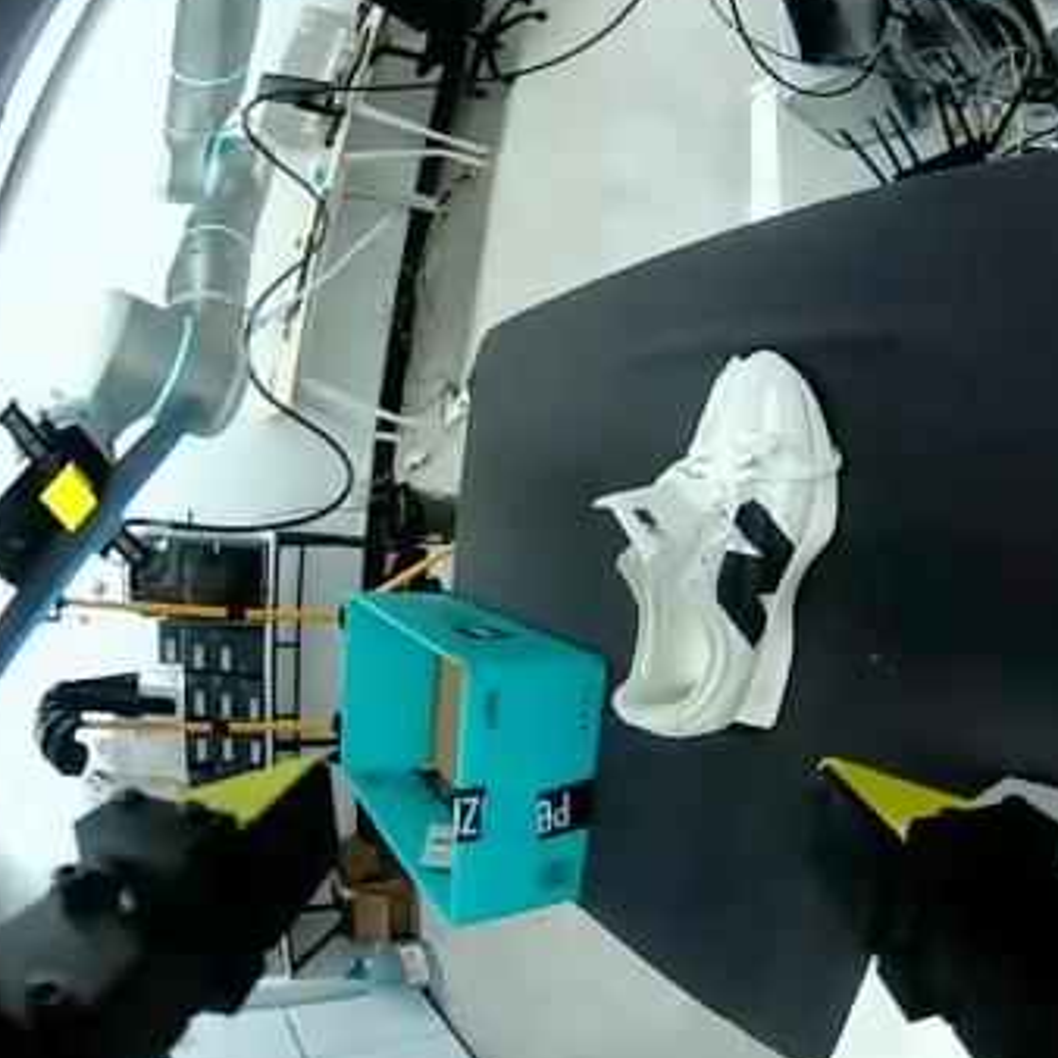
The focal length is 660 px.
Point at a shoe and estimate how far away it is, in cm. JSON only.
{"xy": [727, 530], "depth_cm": 42.8}
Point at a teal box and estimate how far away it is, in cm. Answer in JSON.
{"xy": [471, 712], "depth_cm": 56.9}
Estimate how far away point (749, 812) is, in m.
0.489
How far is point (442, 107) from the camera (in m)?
3.246
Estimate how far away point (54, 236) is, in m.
2.283
